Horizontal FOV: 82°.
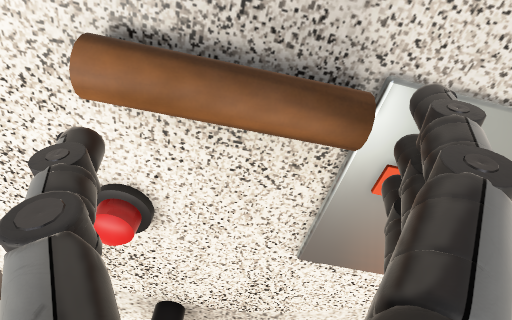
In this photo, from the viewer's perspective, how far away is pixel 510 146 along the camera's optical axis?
195 mm

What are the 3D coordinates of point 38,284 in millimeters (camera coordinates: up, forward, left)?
(-28, 66, 49)

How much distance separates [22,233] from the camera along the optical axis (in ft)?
0.258

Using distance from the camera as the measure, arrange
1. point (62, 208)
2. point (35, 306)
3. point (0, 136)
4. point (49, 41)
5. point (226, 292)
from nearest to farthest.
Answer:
point (35, 306) → point (62, 208) → point (49, 41) → point (0, 136) → point (226, 292)

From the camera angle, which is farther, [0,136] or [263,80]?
[0,136]

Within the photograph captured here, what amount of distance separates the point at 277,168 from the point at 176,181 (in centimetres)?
8.1

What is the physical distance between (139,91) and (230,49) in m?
0.058

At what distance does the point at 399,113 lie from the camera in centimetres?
18.4

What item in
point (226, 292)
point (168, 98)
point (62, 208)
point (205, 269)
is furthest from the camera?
point (226, 292)

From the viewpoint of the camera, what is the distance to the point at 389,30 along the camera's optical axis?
0.164 meters

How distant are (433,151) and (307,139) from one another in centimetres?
9.0

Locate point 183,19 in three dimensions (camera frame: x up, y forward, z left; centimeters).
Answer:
(7.9, 16.5, 4.1)

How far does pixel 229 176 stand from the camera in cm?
22.9

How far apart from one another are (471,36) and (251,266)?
9.94 inches

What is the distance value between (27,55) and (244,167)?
0.507 feet

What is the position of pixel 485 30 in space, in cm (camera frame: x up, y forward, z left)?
(7.2, 16.2, -12.7)

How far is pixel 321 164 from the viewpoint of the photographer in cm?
21.9

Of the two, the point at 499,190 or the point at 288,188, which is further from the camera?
the point at 288,188

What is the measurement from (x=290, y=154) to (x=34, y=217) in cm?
16.0

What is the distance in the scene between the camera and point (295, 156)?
216 millimetres

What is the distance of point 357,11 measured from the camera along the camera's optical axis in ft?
0.522

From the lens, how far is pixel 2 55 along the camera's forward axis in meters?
0.180

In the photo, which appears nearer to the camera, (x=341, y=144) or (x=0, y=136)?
(x=341, y=144)
